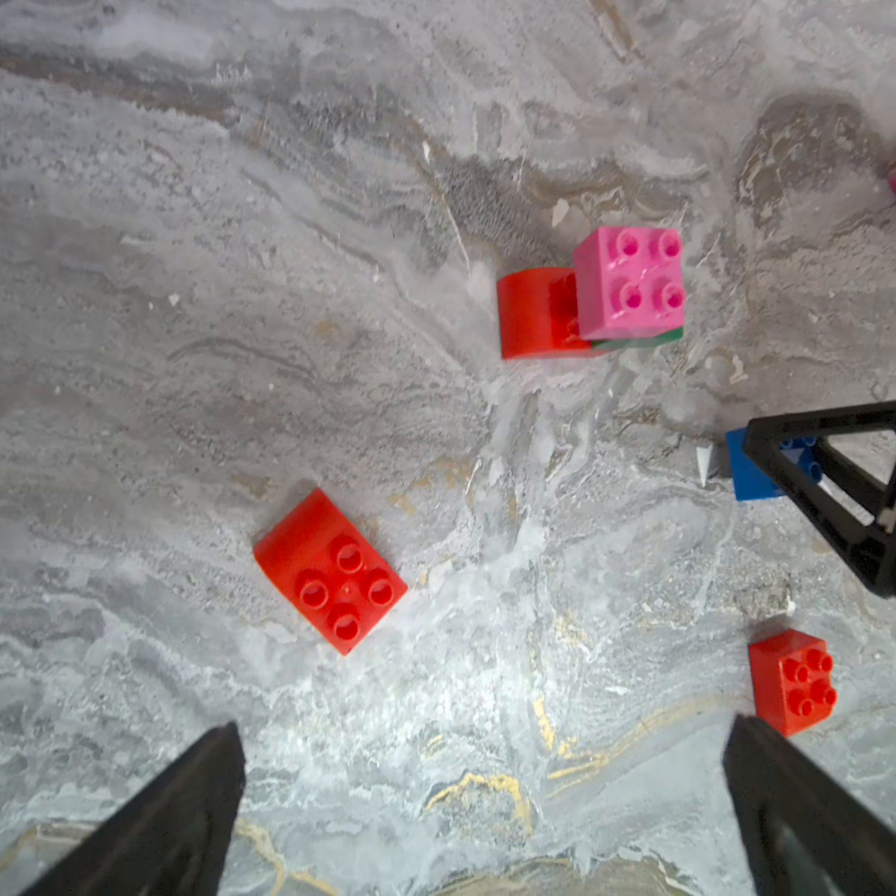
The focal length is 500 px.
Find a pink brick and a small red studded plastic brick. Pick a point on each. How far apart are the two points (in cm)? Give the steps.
Pink brick: pixel (625, 259), depth ~ 16.5 cm
Small red studded plastic brick: pixel (321, 564), depth ~ 17.2 cm
Offset in the image plane ~ 13.9 cm
Depth offset = 17.2 - 16.5 = 0.7 cm
Distance = sqrt(offset in the image plane**2 + depth offset**2) = sqrt(13.9**2 + 0.7**2) = 13.9 cm
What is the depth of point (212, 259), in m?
0.178
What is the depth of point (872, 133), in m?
0.285
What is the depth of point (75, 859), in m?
0.064
